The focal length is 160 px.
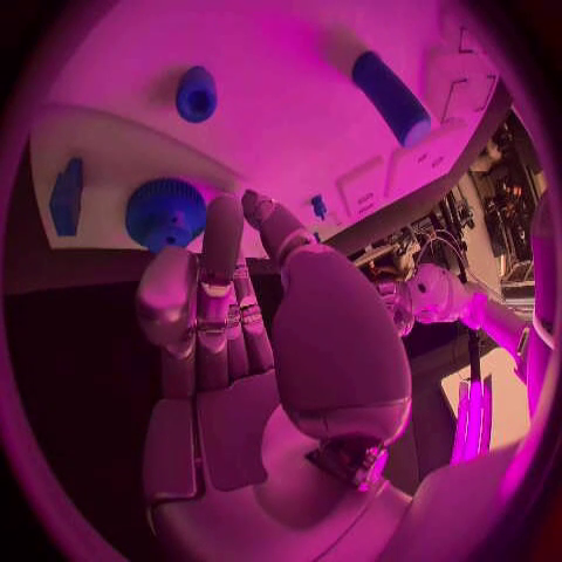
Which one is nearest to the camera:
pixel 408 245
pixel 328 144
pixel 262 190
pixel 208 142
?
pixel 208 142

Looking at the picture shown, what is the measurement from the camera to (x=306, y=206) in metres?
0.17

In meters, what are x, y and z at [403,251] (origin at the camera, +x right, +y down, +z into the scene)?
(1.202, -0.229, 1.199)

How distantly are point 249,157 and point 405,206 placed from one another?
374mm

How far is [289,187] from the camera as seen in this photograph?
0.13 metres

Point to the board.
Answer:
(271, 95)

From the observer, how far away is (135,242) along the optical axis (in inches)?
4.25

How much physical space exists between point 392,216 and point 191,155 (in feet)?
1.36

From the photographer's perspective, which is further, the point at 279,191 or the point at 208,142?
the point at 279,191

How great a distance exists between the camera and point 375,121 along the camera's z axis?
0.08m

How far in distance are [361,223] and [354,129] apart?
24.0cm

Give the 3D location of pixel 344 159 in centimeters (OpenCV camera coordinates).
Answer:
(5.8, -8.3, 11.2)

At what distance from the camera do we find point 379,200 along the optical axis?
0.20 metres

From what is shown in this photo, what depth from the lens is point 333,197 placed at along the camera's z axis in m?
0.17

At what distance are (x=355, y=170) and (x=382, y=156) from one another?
0.03 m

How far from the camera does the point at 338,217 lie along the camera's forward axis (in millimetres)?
215

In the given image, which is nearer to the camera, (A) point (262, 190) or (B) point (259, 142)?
(B) point (259, 142)

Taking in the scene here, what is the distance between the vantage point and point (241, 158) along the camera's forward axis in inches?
3.10
